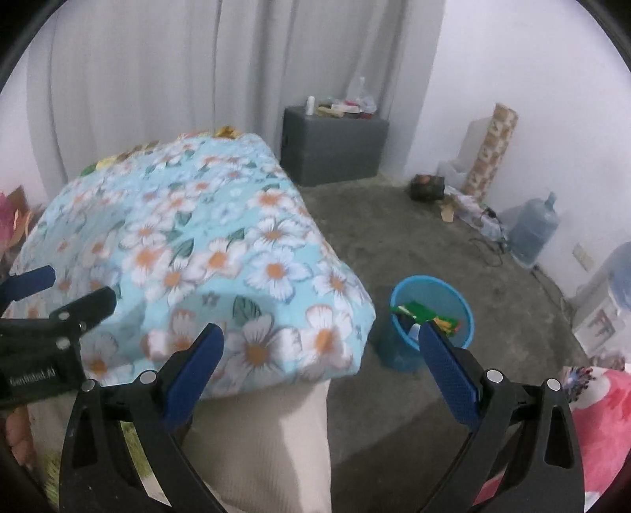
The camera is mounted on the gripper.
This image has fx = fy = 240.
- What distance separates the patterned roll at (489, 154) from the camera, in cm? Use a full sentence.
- The patterned roll at (489, 154) sits 119.5 cm from the camera.
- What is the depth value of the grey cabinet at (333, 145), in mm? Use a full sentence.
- Measured from the camera, the grey cabinet at (333, 145) is 1254 mm away.
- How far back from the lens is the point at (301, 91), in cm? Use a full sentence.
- From where the picture was taken, the point at (301, 91) is about 122.3 cm away.
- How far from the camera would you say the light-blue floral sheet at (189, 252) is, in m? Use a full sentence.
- Seen from the camera, the light-blue floral sheet at (189, 252) lies at a depth of 0.246 m.
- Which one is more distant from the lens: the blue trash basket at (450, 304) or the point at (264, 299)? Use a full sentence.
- Between the point at (264, 299) and the blue trash basket at (450, 304), the one that lies farther from the camera is the blue trash basket at (450, 304).
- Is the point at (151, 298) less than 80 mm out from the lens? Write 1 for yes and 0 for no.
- 0
